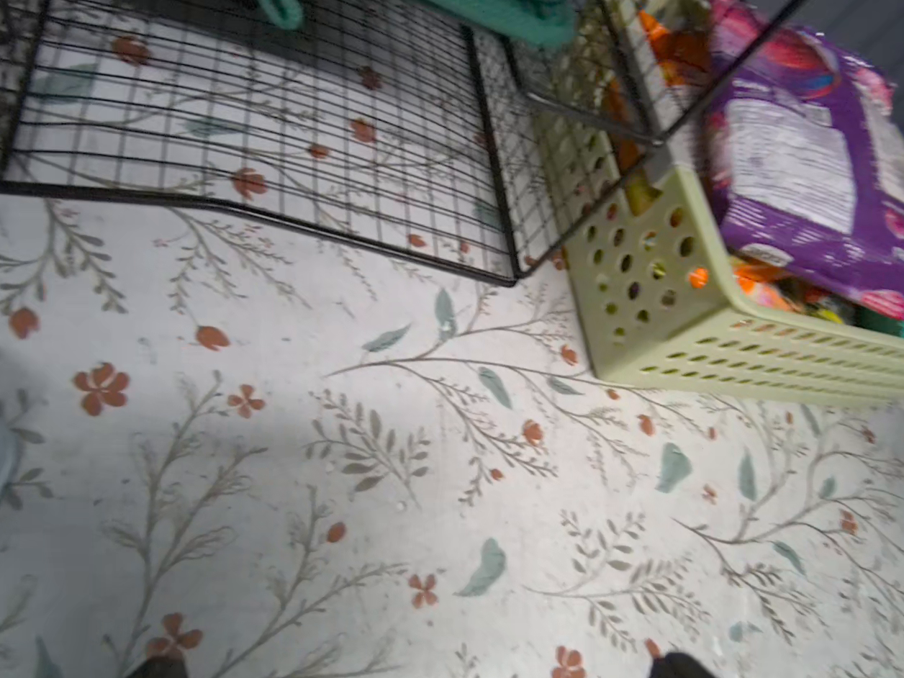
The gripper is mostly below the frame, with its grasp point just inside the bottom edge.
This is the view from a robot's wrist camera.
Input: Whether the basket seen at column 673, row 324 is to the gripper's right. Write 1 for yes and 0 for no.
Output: 1
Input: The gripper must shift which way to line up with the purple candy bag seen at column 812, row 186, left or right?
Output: right
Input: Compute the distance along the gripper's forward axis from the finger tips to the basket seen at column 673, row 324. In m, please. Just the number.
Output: 0.14
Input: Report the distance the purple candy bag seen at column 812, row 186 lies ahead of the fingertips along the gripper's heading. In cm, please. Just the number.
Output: 18
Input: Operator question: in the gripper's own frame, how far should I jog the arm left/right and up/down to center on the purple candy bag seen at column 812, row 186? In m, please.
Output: right: 0.18, up: 0.07
